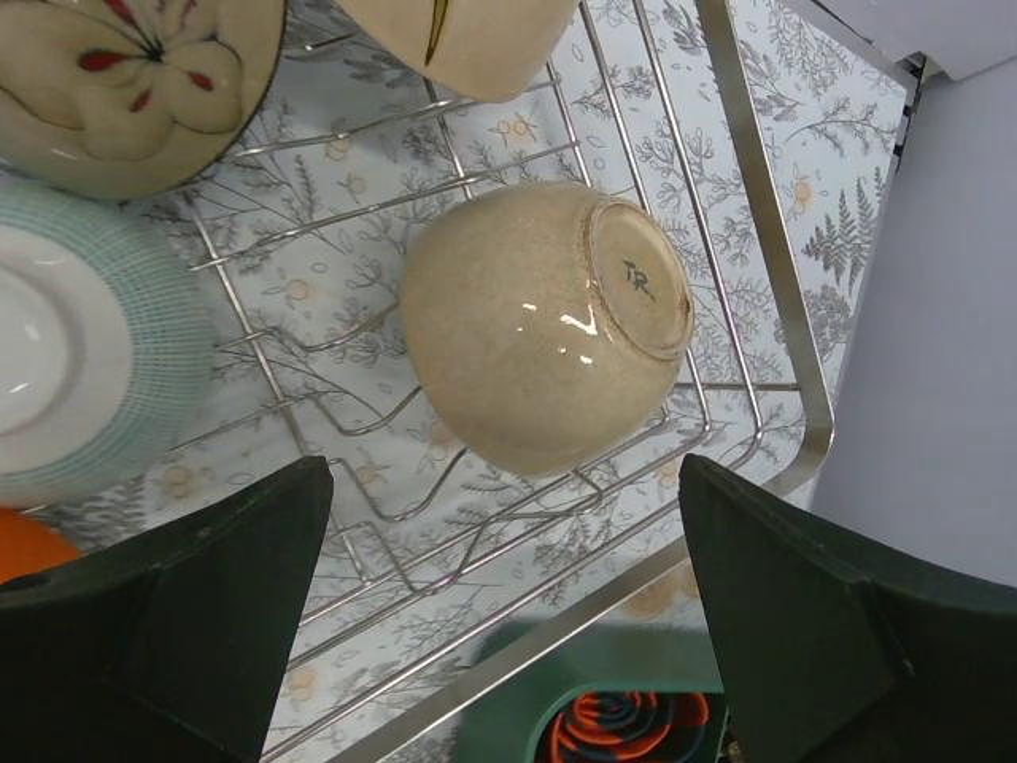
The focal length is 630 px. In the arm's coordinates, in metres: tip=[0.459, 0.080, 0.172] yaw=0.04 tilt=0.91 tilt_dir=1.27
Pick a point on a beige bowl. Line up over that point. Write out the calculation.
Beige bowl: pixel (545, 301)
Going straight down, the gripper lands at: (376, 418)
Gap right in the image: about 0.030 m
Gap up in the image: about 0.045 m
Image right, in the arm's axes = (cos(yaw), sin(yaw)) = (cos(0.04), sin(0.04)) = (0.999, 0.040)
Image up, in the arm's axes = (-sin(yaw), cos(yaw)) = (-0.040, 0.999)
Move = gap right * image right + gap up * image up = 0.030 * (0.999, 0.040) + 0.045 * (-0.040, 0.999) = (0.028, 0.046) m
Target = tip + move = (0.459, 0.080) + (0.028, 0.046) = (0.487, 0.126) m
Distance to move = sqrt(0.028^2 + 0.046^2) = 0.054 m
Lined up already (within 0.02 m)? 0.054 >= 0.02, so no
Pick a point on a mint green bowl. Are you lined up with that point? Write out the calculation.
Mint green bowl: pixel (104, 313)
Going straight down, the gripper lands at: (376, 418)
Gap right in the image: about -0.096 m
Gap up in the image: about 0.040 m
Image right, in the arm's axes = (cos(yaw), sin(yaw)) = (cos(0.04), sin(0.04)) = (0.999, 0.040)
Image up, in the arm's axes = (-sin(yaw), cos(yaw)) = (-0.040, 0.999)
Move = gap right * image right + gap up * image up = -0.096 * (0.999, 0.040) + 0.040 * (-0.040, 0.999) = (-0.098, 0.036) m
Target = tip + move = (0.459, 0.080) + (-0.098, 0.036) = (0.361, 0.116) m
Distance to move = sqrt((-0.098)^2 + 0.036^2) = 0.104 m
Lined up (within 0.02 m)? 0.104 >= 0.02, so no
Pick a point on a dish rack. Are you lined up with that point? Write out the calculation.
Dish rack: pixel (415, 573)
Going straight down, the gripper lands at: (376, 418)
Gap right in the image: about 0.019 m
Gap up in the image: about -0.077 m
Image right, in the arm's axes = (cos(yaw), sin(yaw)) = (cos(0.04), sin(0.04)) = (0.999, 0.040)
Image up, in the arm's axes = (-sin(yaw), cos(yaw)) = (-0.040, 0.999)
Move = gap right * image right + gap up * image up = 0.019 * (0.999, 0.040) + (-0.077) * (-0.040, 0.999) = (0.022, -0.076) m
Target = tip + move = (0.459, 0.080) + (0.022, -0.076) = (0.481, 0.004) m
Distance to move = sqrt(0.022^2 + (-0.076)^2) = 0.079 m
Lined up (within 0.02 m)? 0.079 >= 0.02, so no
